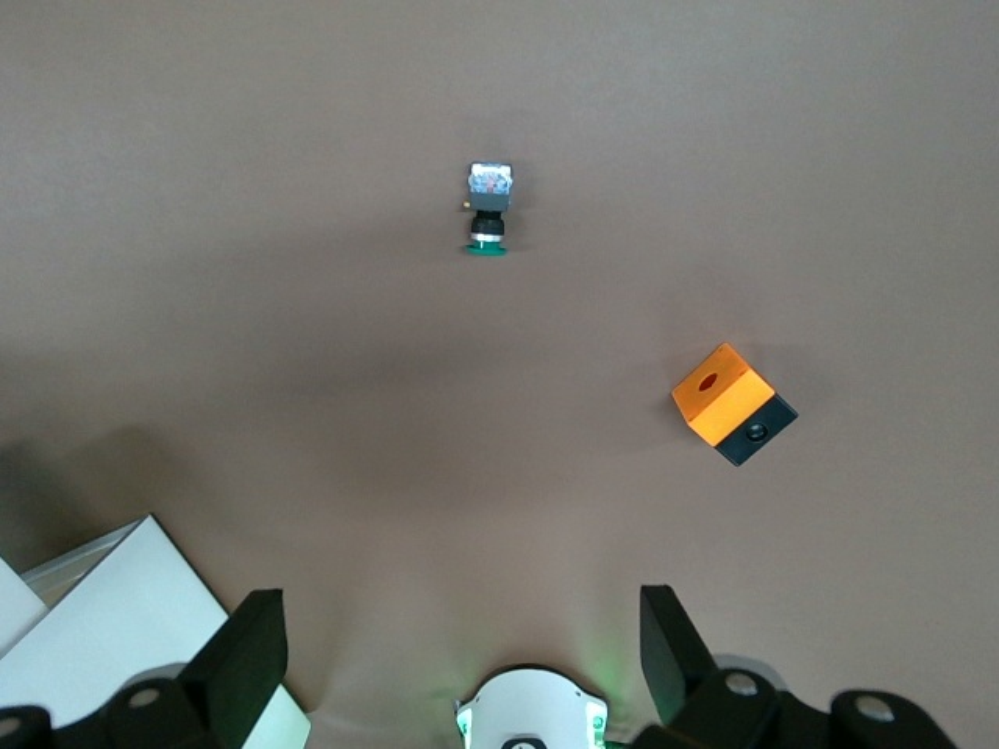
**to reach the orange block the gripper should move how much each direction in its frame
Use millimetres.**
Head 204 millimetres to the right, 6 millimetres up and 357 millimetres forward.

